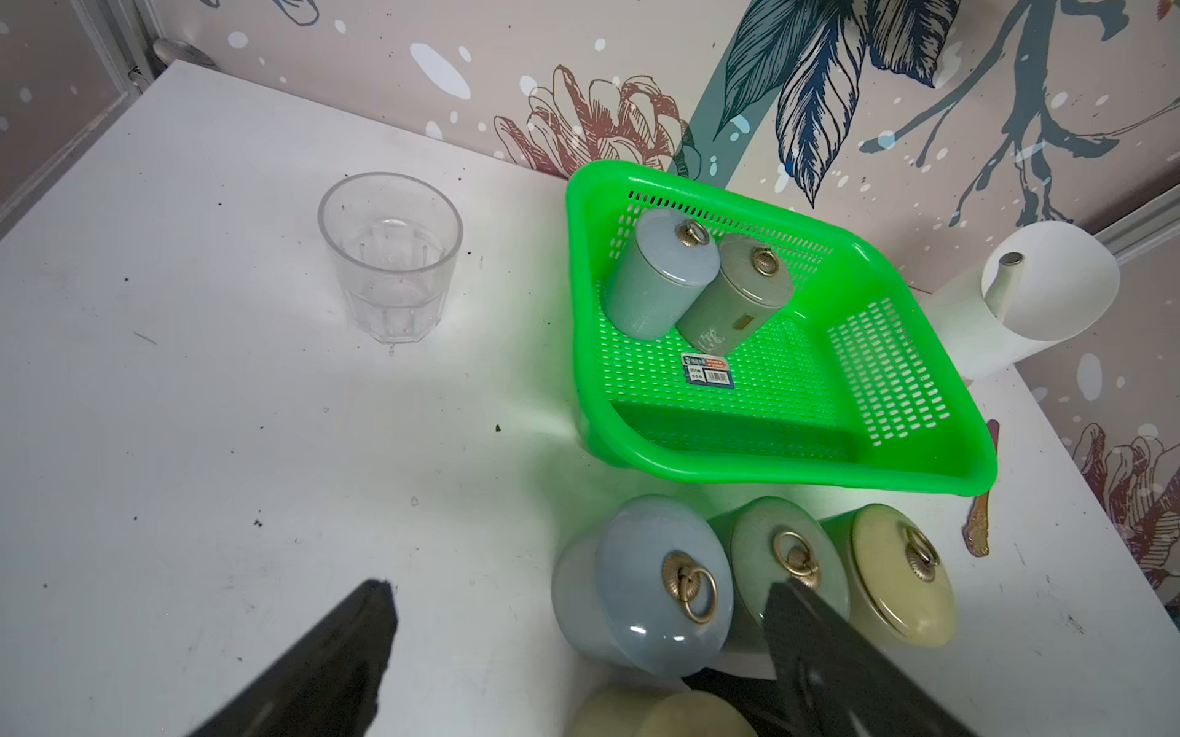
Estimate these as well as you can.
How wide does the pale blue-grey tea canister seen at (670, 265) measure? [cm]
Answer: 6.8 centimetres
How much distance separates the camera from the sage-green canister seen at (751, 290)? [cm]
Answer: 33.3 centimetres
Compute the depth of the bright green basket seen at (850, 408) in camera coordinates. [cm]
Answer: 42.9 centimetres
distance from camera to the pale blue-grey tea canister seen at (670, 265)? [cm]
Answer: 31.6 centimetres
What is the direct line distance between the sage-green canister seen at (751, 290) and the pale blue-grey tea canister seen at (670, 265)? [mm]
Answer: 73 millimetres
